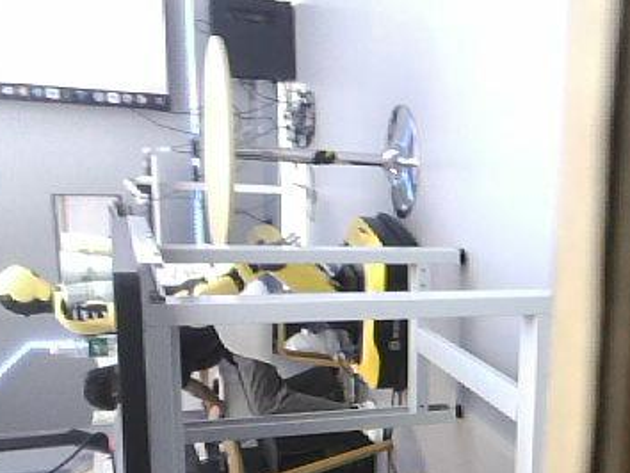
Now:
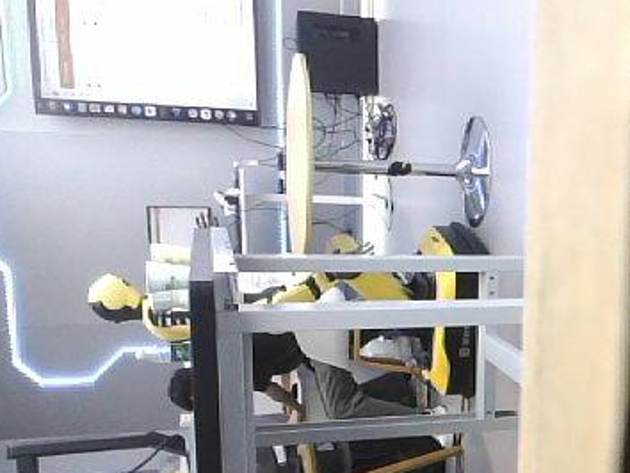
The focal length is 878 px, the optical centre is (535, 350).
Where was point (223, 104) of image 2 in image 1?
[131, 87]
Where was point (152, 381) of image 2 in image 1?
[66, 377]
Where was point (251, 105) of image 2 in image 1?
[162, 89]
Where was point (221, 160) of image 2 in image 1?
[131, 146]
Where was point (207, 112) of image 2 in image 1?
[114, 96]
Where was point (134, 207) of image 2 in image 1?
[38, 194]
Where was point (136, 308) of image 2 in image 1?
[47, 301]
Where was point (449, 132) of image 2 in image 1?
[373, 120]
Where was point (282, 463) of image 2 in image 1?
[203, 460]
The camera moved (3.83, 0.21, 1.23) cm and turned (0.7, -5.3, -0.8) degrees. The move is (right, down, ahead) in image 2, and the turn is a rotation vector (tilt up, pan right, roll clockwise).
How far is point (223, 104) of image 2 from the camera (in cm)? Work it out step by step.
Match in image 1: (131, 87)
Lens distortion: small
Without the rotation = (131, 87) rotated by (-0.7, 5.3, 0.8) degrees = (230, 103)
Disparity in x = 230 - 223 = 7 px, too small to triangulate
Depth ≈ 390.4 cm
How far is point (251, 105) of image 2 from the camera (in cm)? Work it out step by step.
Match in image 1: (162, 89)
Lens distortion: small
Without the rotation = (162, 89) rotated by (-0.7, 5.3, 0.8) degrees = (259, 105)
Disparity in x = 259 - 251 = 8 px, too small to triangulate
Depth ≈ 392.8 cm
